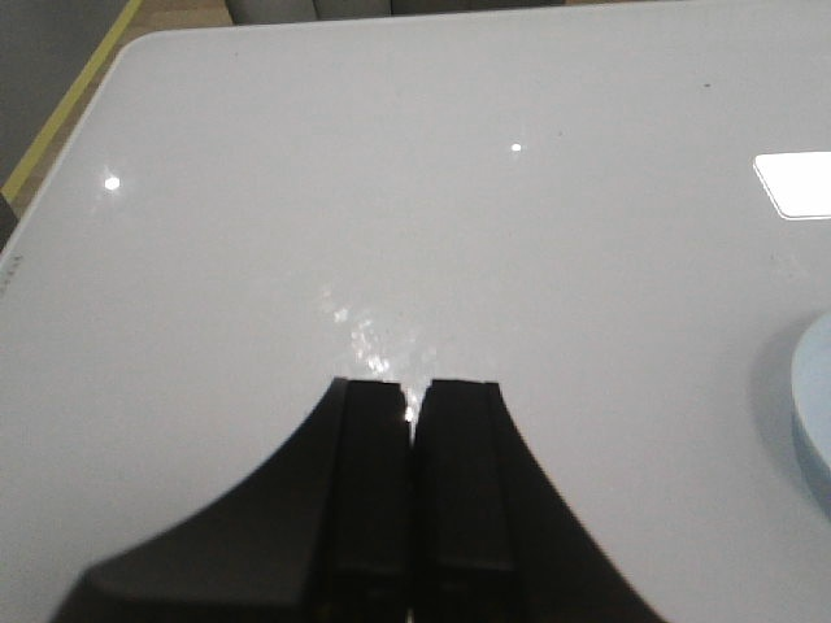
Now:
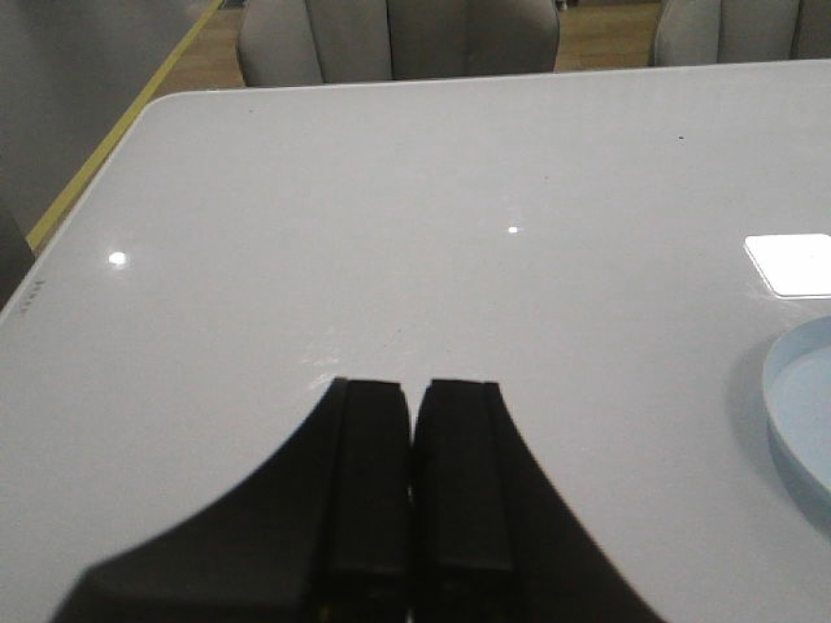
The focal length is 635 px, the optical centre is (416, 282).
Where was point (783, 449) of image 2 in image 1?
[811, 447]
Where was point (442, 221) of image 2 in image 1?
[446, 182]
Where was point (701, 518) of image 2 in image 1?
[722, 522]
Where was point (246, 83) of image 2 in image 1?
[232, 20]
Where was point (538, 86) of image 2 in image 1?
[550, 21]
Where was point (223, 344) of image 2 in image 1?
[217, 325]
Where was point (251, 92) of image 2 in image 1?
[237, 31]
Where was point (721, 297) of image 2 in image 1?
[746, 271]
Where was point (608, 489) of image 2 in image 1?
[624, 490]
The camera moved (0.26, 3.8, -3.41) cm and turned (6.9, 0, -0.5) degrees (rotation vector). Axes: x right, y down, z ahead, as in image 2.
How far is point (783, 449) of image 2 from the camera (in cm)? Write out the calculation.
In image 1: (811, 447)
Lens distortion: small
With the camera's turn undone = (811, 447) rotated by (-6.9, 0, 0.5) degrees = (825, 535)
Disparity in y = 535 − 449 = 86 px
Pixels from centre = 535 − 282 = 253 px
Depth = (focal length × move down − pixels from centre × move ahead) ÷ disparity = (635 × 3.8 − 253 × (-3.41)) ÷ 86 = (2413 − (-862.73)) ÷ 86 = 3275.73 ÷ 86 = 38.1 cm
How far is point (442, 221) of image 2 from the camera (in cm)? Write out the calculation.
In image 1: (446, 182)
Lens distortion: small
With the camera's turn undone = (446, 182) rotated by (-6.9, 0, 0.5) degrees = (446, 260)
Disparity in y = 260 − 221 = 39 px
Pixels from centre = 260 − 282 = -22 px
Depth = (focal length × move down − pixels from centre × move ahead) ÷ disparity = (635 × 3.8 − (-22) × (-3.41)) ÷ 39 = (2413 − 75.02) ÷ 39 = 2337.98 ÷ 39 = 59.9 cm
